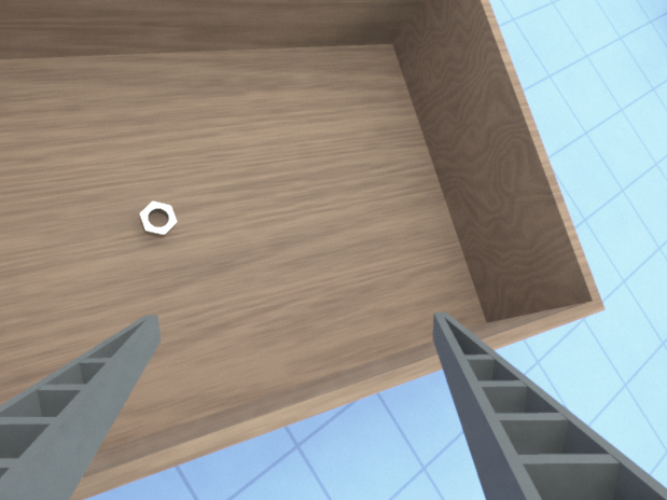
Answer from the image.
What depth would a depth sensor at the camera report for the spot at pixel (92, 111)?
It's roughly 22.9 centimeters from the lens.
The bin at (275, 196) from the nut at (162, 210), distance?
Just about 5.3 centimeters.
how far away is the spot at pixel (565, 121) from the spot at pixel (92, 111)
Approximately 28.1 centimeters.
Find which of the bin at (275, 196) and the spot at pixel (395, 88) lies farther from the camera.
I think the spot at pixel (395, 88).
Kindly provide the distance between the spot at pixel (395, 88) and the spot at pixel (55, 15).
It comes to 16.9 centimeters.
